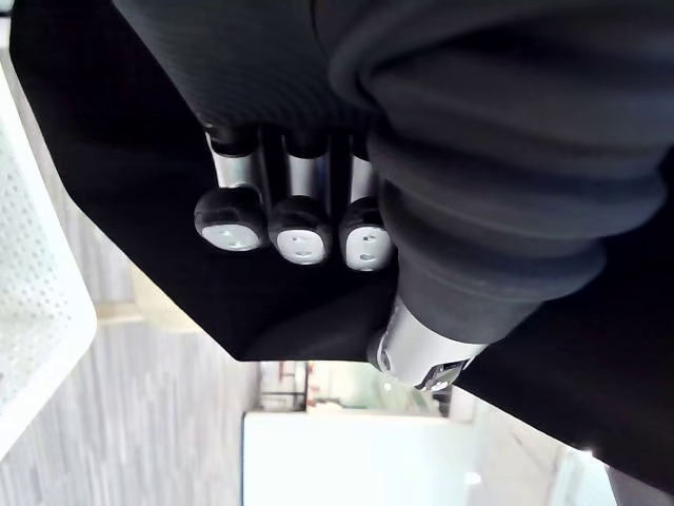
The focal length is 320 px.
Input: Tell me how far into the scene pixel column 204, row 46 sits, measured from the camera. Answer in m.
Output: 0.065 metres
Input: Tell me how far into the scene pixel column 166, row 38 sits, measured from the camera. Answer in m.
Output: 0.064 metres
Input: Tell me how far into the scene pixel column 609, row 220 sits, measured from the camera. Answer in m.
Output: 0.055 metres
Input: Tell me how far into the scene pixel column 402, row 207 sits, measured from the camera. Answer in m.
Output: 0.068 metres
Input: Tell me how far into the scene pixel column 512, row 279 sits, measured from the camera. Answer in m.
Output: 0.062 metres
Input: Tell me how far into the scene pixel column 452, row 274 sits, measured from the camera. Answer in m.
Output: 0.065 metres
